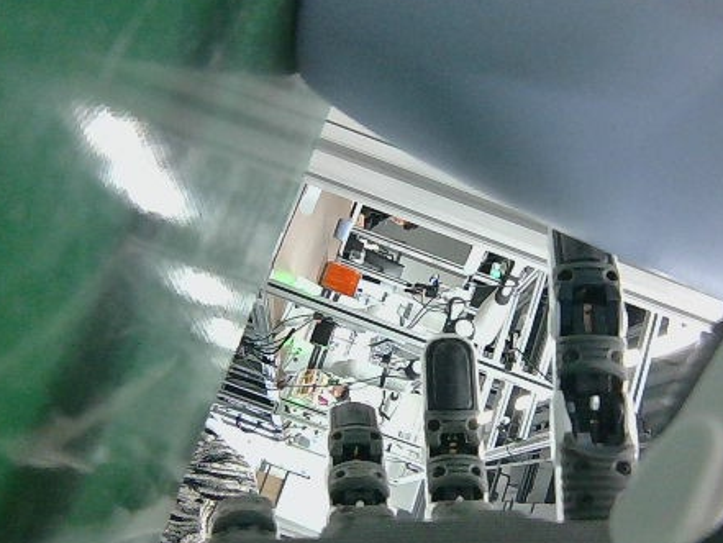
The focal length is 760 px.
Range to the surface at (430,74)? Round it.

14 cm.

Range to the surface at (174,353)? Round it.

15 cm.

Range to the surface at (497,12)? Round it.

12 cm.

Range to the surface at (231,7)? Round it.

10 cm.

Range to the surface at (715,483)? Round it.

6 cm.

